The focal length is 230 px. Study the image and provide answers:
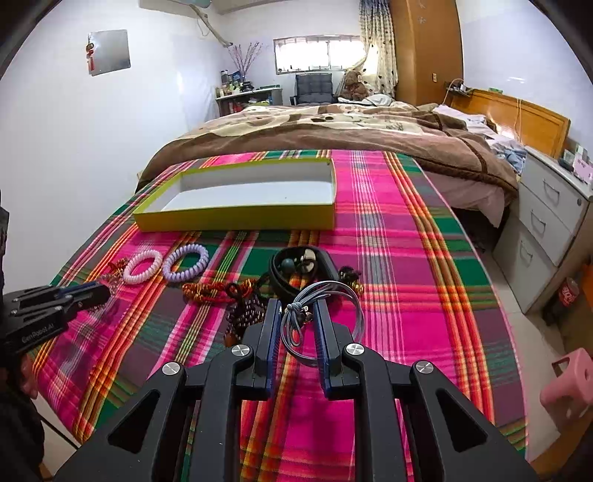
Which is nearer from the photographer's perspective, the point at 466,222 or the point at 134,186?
the point at 466,222

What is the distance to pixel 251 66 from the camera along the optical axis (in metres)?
2.258

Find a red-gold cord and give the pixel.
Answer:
(208, 291)

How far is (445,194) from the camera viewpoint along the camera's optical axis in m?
0.696

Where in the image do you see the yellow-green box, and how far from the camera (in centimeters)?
(237, 221), 25.0 centimeters

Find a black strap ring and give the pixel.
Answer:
(282, 276)

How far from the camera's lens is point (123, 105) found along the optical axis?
107.0 centimetres

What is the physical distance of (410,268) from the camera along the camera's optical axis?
192mm

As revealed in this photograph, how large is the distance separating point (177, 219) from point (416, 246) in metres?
0.280

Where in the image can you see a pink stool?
(567,386)

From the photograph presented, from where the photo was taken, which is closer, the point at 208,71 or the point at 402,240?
the point at 402,240

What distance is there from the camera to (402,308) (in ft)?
0.530

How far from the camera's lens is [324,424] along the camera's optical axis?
0.103 m

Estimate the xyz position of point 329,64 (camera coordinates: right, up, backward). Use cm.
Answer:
(44.3, 237.6, -220.3)

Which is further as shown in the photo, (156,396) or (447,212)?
(447,212)

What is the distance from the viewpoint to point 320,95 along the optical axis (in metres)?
2.289

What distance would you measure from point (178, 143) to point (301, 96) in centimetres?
214.2

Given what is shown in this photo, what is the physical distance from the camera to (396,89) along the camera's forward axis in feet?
6.911

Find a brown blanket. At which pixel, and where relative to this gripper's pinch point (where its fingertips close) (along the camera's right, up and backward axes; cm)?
(334, 130), offset (16.5, 53.8, -73.4)

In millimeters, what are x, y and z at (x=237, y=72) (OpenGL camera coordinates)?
(-766, 2330, -2286)

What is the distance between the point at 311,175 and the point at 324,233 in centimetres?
14.5

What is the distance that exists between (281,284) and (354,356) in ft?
0.333
